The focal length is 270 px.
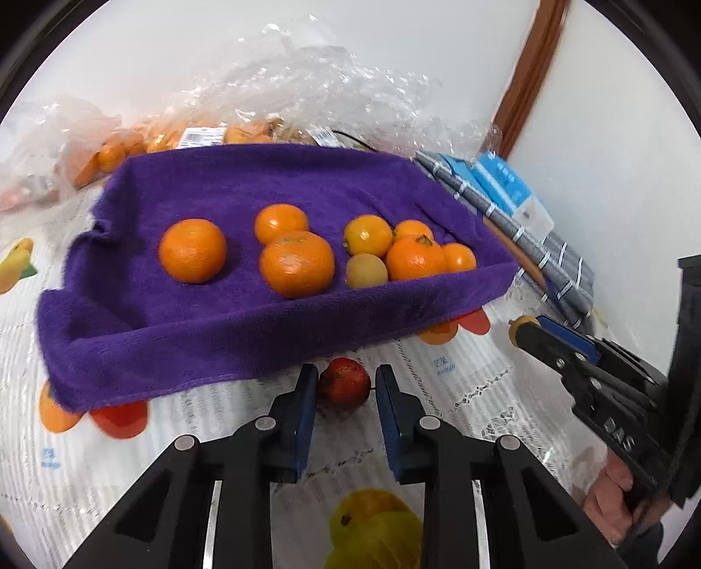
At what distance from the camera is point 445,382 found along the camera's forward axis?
0.156 metres

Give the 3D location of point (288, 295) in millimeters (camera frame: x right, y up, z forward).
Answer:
(-31, 5, 147)

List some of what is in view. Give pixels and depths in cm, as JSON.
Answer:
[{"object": "small red fruit", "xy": [345, 381], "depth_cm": 11.4}, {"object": "purple-towelled tray", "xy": [245, 338], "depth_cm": 10.7}, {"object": "bench", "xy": [473, 394], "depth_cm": 15.5}]

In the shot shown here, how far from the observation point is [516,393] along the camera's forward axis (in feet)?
0.537

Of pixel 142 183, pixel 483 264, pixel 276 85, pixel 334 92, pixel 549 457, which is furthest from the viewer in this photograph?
pixel 334 92

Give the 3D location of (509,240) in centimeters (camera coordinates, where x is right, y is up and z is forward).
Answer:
(19.0, 7.4, 26.5)

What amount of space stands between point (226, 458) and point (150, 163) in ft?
0.822

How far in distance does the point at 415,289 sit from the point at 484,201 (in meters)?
0.206

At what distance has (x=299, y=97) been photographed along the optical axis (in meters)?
0.297

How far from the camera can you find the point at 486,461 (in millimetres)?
61

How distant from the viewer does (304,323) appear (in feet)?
0.387

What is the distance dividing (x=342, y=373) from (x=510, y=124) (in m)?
0.726

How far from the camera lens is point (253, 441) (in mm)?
67

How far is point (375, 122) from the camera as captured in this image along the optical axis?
0.368 m

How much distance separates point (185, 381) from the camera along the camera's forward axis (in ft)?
0.345

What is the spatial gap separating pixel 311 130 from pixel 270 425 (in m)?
0.340

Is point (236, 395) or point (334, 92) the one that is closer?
point (236, 395)

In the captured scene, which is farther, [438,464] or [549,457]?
[549,457]
